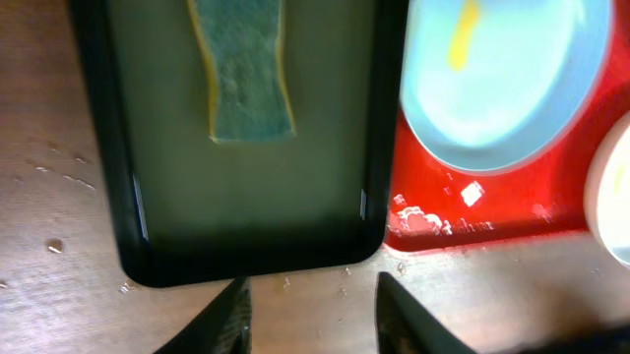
nearer item, point (535, 236) vs point (427, 72) ... point (427, 72)
depth to point (93, 184) ... 22.5 centimeters
d(point (535, 236), point (586, 183)) ... 7.5 centimeters
distance point (594, 185) to point (134, 45) ... 41.9 centimeters
point (603, 169) depth (from camera) ... 30.5 centimeters
point (134, 45)/point (594, 185) farther from lens ... point (594, 185)
camera depth of point (586, 183) ... 32.8 centimeters
